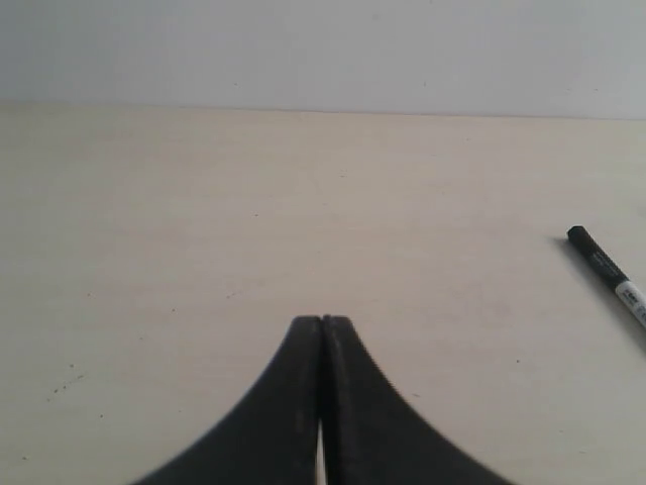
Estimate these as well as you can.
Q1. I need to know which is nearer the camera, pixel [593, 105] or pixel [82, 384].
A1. pixel [82, 384]

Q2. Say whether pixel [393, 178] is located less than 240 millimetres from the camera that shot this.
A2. no

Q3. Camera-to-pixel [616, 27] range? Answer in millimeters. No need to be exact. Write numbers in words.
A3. six hundred forty-two millimetres

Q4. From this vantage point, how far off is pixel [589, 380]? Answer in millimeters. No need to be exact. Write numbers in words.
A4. three hundred thirty-three millimetres

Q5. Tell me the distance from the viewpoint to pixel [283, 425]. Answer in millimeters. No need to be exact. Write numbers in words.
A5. seventy-two millimetres

